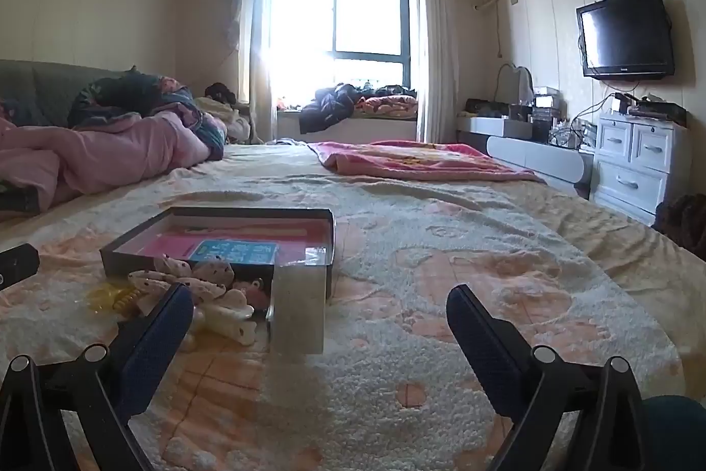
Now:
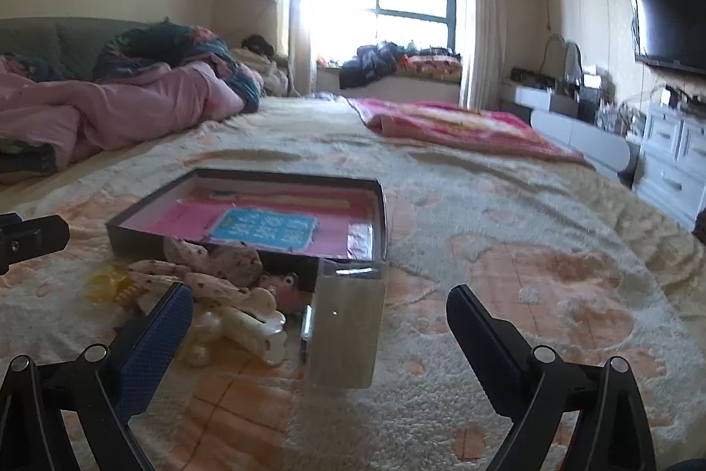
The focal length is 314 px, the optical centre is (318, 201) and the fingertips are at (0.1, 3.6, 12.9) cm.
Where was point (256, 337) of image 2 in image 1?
[232, 322]
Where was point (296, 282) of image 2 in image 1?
[261, 285]
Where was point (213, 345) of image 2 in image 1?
[199, 335]
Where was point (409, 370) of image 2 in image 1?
[355, 343]
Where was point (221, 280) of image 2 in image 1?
[203, 281]
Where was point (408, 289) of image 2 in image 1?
[356, 291]
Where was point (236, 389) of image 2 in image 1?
[218, 363]
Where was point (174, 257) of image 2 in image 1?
[163, 269]
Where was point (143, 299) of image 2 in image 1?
[142, 301]
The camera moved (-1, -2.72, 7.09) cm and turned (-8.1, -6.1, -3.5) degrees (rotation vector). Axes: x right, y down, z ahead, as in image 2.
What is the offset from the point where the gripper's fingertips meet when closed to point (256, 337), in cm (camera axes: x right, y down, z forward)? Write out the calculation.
Same point in image 1: (232, 322)
Lens distortion: small
Without the rotation = (232, 322) rotated by (8.1, 6.1, 3.5) degrees = (264, 267)
Shift in y = 267 - 337 = -70 px
Pixels from centre = 267 - 201 = 66 px
Depth = (focal length × move down - pixels from centre × move ahead) / shift = (314 × (-2.72) - 66 × 7.09) / (-70) = (-854.08 - 467.94) / (-70) = -1322.02 / (-70) = 18.9 cm
Right of the camera ≈ -4.1 cm
Down from the camera ≈ 8.9 cm
From the fingertips = (right, down, depth) - fingertips = (-4.1, 8.9, 18.9) - (0.1, 3.6, 12.9) = (-4.2, 5.3, 6.0) cm
Between the fingers? no
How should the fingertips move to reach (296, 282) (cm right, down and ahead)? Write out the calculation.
Same point in image 1: (261, 285)
Lens distortion: small
Without the rotation = (261, 285) rotated by (8.1, 6.1, 3.5) degrees = (293, 236)
Shift in y = 236 - 282 = -46 px
Pixels from centre = 236 - 201 = 35 px
Depth = (focal length × move down - pixels from centre × move ahead) / shift = (314 × (-2.72) - 35 × 7.09) / (-46) = (-854.08 - 248.15) / (-46) = -1102.23 / (-46) = 24.0 cm
Right of the camera ≈ -1.8 cm
Down from the camera ≈ 6.3 cm
From the fingertips = (right, down, depth) - fingertips = (-1.8, 6.3, 24.0) - (0.1, 3.6, 12.9) = (-1.9, 2.7, 11.1) cm
Between the fingers? no
